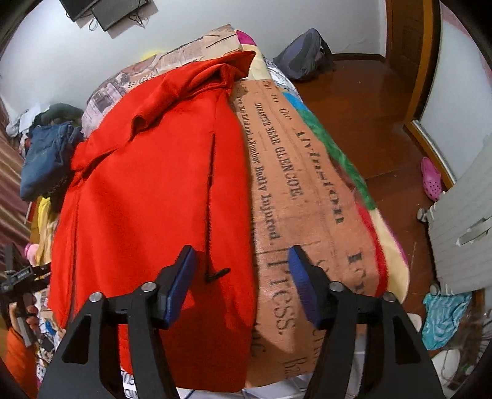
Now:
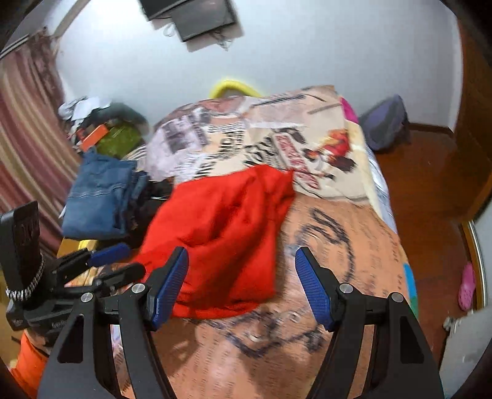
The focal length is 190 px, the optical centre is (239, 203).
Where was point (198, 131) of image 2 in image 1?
[120, 89]
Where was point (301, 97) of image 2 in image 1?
[200, 39]
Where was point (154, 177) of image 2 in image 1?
[89, 135]
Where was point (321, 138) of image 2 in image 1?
hidden
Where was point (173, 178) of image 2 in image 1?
hidden
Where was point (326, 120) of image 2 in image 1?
[222, 48]
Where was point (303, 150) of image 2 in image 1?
hidden
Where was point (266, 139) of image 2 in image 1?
hidden
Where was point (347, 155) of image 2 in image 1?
hidden
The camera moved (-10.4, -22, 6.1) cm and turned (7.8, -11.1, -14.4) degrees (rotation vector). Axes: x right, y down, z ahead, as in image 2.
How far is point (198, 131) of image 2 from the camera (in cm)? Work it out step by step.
In image 1: (120, 89)
Lens distortion: too large to triangulate
Depth ≈ 64.8 cm
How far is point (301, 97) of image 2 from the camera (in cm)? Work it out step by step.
In image 1: (200, 39)
Lens distortion: too large to triangulate
Depth ≈ 57.4 cm
